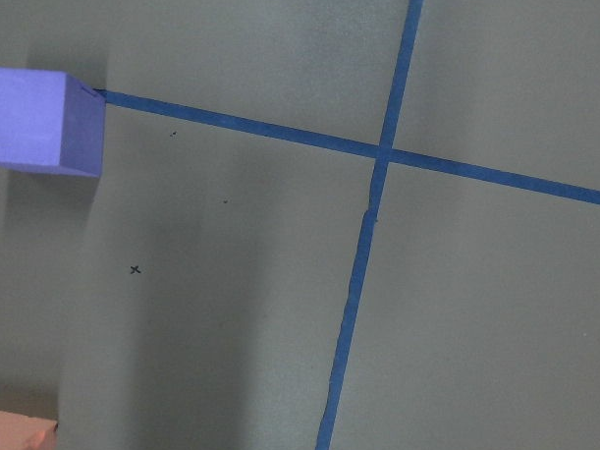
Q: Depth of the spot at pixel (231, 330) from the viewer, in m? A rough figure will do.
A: About 0.34 meters from the camera.
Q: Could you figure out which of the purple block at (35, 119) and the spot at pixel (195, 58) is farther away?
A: The spot at pixel (195, 58) sits farther back.
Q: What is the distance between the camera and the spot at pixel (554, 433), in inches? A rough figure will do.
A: It's 14 inches away.
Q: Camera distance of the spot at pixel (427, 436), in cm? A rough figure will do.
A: About 34 centimeters from the camera.
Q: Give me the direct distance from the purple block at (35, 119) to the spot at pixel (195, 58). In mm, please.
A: I'd say 121 millimeters.
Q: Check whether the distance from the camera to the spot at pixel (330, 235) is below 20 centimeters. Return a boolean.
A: False
